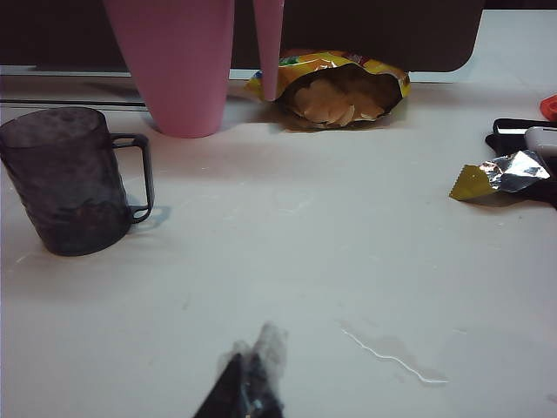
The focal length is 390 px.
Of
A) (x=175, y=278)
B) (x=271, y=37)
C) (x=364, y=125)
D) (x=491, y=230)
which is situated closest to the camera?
(x=175, y=278)

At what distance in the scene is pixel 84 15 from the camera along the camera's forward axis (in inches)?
25.80

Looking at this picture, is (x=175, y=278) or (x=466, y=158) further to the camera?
(x=466, y=158)

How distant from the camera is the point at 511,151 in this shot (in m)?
0.445

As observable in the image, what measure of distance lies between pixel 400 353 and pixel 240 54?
0.561 metres

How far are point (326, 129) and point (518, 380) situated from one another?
36.7 cm

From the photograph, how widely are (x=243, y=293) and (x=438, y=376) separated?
0.137 metres

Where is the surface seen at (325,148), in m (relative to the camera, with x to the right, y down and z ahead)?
(0.051, -0.072, 0.479)

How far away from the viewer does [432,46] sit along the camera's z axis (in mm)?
609

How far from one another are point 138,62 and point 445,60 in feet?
1.487

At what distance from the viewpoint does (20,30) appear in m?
0.684

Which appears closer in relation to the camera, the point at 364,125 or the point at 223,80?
the point at 223,80

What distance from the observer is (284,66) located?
20.49 inches

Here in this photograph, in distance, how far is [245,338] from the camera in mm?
256

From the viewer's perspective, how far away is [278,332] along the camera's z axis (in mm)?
260

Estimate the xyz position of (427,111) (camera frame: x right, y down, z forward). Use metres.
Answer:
(0.209, -0.140, 0.575)

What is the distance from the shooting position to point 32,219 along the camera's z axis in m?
0.311

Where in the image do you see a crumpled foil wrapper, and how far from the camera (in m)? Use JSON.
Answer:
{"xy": [504, 174], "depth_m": 0.367}
